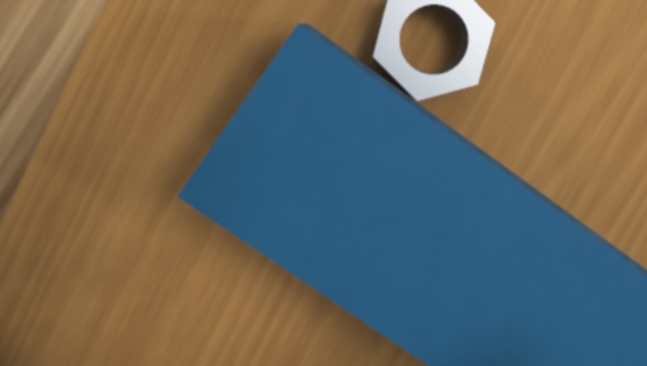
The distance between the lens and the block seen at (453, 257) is 16 cm.
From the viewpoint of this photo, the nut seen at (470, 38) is 18 cm away.
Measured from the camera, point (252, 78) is 20 cm away.
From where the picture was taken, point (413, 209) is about 16 cm away.
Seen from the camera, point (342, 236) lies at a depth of 16 cm.
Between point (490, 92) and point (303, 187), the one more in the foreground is point (303, 187).
